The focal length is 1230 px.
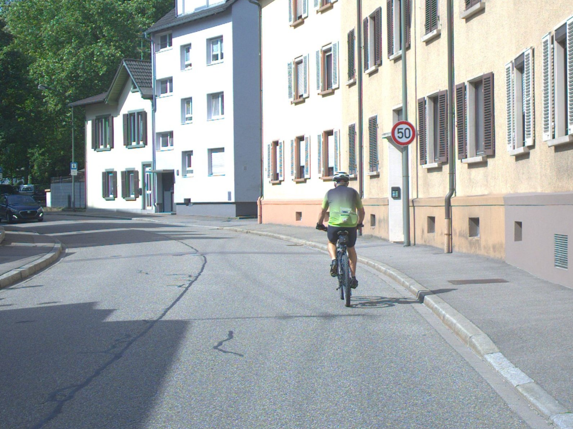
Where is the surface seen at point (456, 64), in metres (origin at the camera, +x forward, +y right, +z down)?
(26.17, 3.61, -3.17)

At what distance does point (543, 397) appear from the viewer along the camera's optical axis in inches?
358

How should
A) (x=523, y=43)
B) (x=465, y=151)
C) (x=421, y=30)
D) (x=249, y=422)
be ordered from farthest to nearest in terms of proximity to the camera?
(x=421, y=30) > (x=465, y=151) > (x=523, y=43) > (x=249, y=422)

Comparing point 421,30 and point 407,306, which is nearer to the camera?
point 407,306

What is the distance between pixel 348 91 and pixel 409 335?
89.5ft

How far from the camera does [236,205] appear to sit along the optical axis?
204 ft

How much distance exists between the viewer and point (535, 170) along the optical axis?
65.8 ft

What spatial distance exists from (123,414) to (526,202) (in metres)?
13.0

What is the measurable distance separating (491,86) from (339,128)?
17.7 m

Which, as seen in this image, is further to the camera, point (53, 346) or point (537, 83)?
point (537, 83)

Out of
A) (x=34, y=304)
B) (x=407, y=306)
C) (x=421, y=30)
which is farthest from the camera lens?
(x=421, y=30)

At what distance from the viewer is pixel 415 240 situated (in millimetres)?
31414

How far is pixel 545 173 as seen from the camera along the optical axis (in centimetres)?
1914

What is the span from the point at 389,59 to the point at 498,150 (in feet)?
36.5

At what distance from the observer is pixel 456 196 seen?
86.4ft

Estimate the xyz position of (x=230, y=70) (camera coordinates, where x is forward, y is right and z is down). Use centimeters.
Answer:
(6212, -281, -722)

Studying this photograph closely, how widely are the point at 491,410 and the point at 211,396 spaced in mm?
2078

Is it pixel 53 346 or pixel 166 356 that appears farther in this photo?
pixel 53 346

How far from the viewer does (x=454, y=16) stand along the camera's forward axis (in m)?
26.3

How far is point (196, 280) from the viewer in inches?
834

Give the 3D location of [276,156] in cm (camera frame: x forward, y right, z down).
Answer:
(4975, -41, -232)

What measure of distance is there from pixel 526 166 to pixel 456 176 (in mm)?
5427

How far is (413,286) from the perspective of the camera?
756 inches
